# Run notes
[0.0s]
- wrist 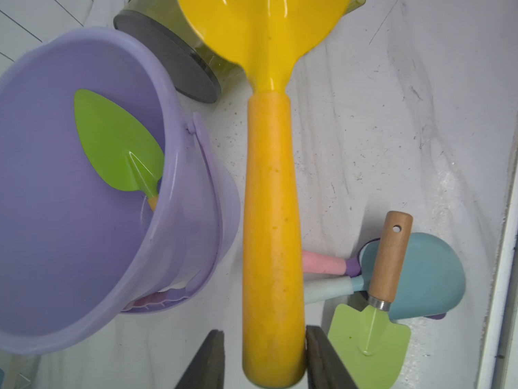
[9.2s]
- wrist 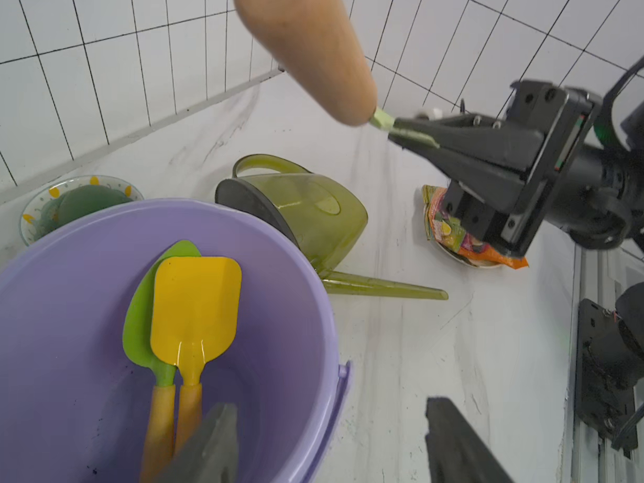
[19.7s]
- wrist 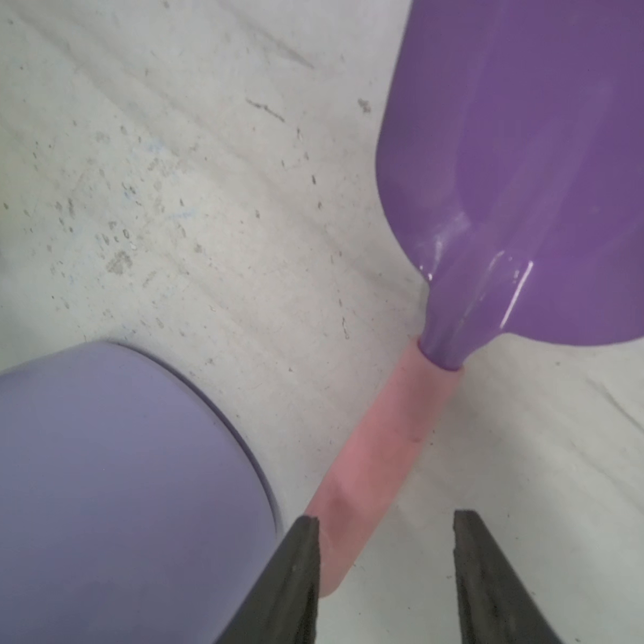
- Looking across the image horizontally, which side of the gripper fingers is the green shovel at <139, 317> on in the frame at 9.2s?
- left
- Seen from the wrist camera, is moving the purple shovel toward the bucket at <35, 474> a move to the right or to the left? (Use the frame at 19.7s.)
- left
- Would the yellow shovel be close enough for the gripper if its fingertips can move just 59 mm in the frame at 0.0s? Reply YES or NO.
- NO
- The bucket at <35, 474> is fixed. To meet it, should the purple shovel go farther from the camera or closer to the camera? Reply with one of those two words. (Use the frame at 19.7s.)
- farther
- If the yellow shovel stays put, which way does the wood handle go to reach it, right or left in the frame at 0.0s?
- left
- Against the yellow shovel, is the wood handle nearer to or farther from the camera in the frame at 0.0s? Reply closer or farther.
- farther
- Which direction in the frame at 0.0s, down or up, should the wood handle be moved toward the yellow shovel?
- up
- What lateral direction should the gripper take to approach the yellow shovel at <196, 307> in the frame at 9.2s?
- left
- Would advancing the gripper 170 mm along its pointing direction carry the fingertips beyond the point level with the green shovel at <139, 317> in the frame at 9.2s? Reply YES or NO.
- YES
